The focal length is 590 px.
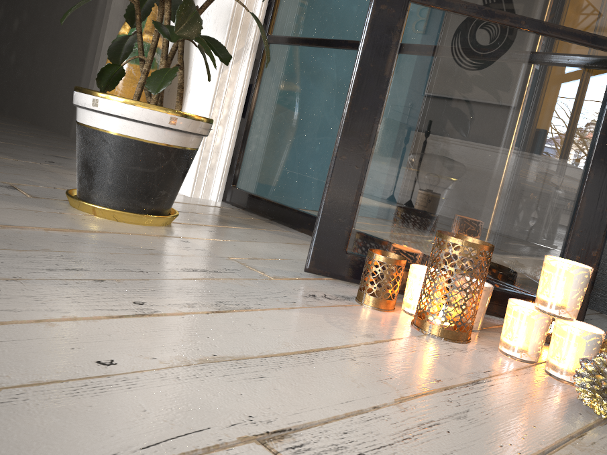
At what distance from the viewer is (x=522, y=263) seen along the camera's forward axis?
135 centimetres

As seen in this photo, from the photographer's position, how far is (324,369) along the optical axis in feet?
2.69

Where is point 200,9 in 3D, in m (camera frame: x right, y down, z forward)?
(-0.27, -0.57, 1.51)

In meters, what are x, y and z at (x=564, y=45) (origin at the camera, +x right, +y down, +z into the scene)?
(0.57, -0.40, 1.29)

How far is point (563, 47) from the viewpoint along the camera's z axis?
1286 mm

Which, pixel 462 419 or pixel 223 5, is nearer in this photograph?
pixel 462 419

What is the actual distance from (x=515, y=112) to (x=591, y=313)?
0.80 meters

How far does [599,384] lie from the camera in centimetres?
89

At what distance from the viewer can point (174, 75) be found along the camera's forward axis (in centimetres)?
140

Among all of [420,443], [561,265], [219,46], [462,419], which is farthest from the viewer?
[219,46]

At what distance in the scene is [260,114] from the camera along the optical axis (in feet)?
7.12

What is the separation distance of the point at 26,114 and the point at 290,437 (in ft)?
12.8

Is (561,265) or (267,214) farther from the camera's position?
(267,214)

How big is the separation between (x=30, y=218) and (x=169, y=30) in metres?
0.57

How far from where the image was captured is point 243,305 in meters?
1.01

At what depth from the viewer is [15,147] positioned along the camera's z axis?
2392mm

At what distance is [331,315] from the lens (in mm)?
1082

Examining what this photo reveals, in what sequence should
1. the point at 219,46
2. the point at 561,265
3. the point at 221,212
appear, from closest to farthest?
1. the point at 561,265
2. the point at 219,46
3. the point at 221,212

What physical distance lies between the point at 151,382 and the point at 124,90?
1584 mm

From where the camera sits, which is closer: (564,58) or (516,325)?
(516,325)

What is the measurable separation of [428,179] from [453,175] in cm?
6

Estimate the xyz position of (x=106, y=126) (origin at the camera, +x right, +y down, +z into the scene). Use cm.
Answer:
(-46, -24, 138)

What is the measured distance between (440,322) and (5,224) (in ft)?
2.79
